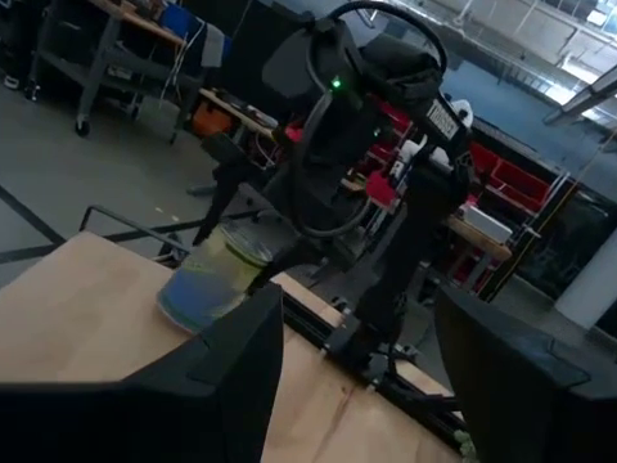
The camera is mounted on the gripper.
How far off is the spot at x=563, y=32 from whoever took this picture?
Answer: 3.95 m from the camera.
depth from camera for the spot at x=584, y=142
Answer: It's roughly 4.86 m from the lens.
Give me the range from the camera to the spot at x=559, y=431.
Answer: I'd say 0.06 m.
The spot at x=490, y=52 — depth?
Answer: It's roughly 4.67 m from the lens.
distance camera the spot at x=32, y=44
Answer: Its depth is about 3.65 m.
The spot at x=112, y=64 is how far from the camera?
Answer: Depth: 3.70 m.
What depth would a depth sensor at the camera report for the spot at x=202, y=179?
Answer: I'd estimate 4.12 m.
